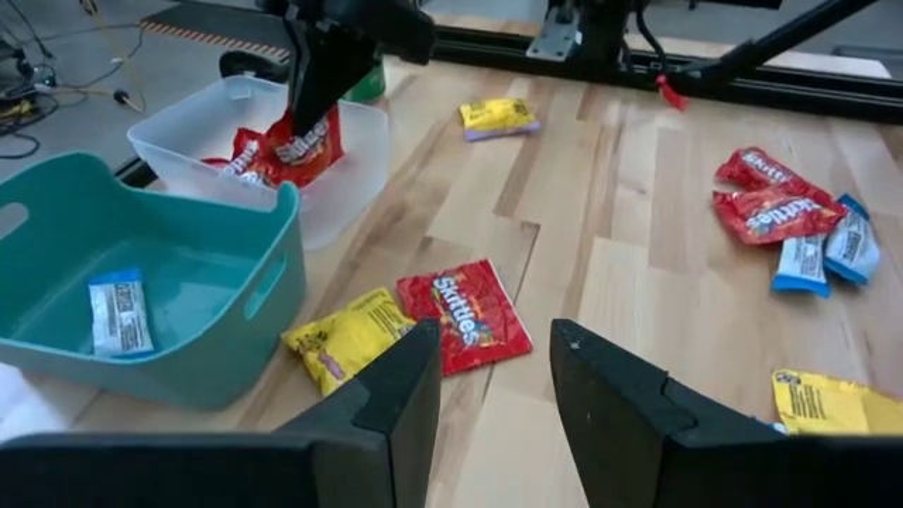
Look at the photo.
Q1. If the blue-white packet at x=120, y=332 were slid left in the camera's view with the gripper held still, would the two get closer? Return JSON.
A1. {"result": "no"}

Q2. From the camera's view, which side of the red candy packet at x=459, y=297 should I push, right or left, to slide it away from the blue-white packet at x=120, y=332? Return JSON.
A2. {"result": "left"}

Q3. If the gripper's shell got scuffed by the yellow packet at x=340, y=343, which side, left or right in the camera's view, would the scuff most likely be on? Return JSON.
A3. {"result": "left"}

